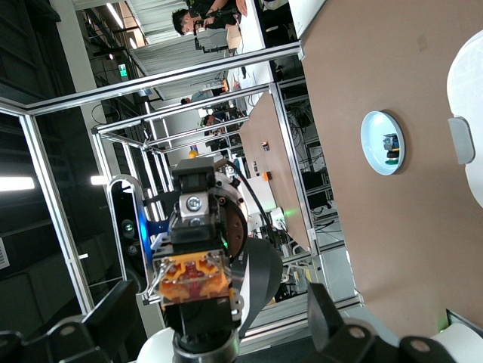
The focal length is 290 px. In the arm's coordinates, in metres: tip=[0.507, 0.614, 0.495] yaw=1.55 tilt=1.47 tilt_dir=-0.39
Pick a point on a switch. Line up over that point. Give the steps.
Switch: at (192, 276)
Spot straight below the gripper: (224, 289)
Offset right in the picture ≈ -0.011 m
Offset up in the picture ≈ 0.016 m
Picture right, in the arm's axes = (cos(yaw), sin(yaw)) = (cos(1.55), sin(1.55)) = (0.021, 1.000)
Picture up, in the arm's axes = (-sin(yaw), cos(yaw)) = (-1.000, 0.021)
Move = offset right * picture right + offset up * picture up = -0.011 * (0.021, 1.000) + 0.016 * (-1.000, 0.021) = (-0.016, -0.011) m
Target = tip + move = (0.507, 0.614) + (-0.016, -0.011) = (0.491, 0.603) m
Distance to move = sqrt((-0.016)^2 + (-0.011)^2) = 0.019 m
Lined up before moving (within 0.02 m)? 0.019 < 0.02, so yes
